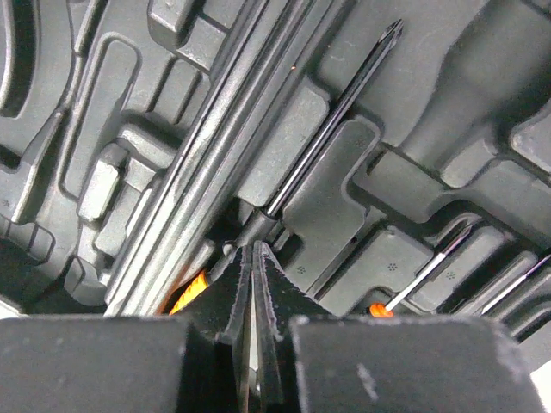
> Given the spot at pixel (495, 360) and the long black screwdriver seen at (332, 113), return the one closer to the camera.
spot at pixel (495, 360)
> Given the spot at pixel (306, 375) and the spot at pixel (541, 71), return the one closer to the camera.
spot at pixel (306, 375)
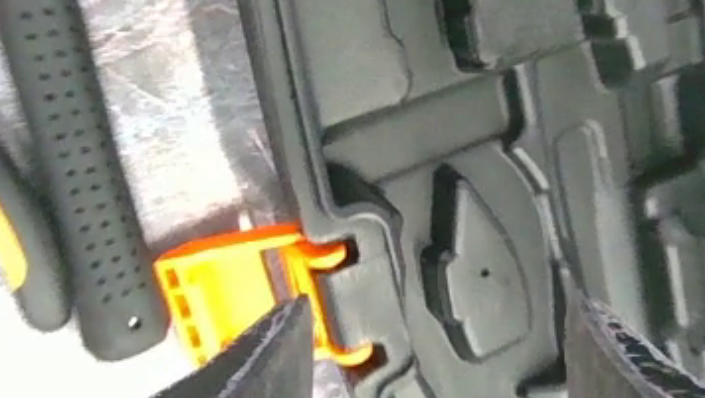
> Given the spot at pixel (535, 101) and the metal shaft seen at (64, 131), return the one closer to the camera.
metal shaft seen at (64, 131)
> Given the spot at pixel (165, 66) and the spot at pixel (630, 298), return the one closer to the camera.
spot at pixel (165, 66)
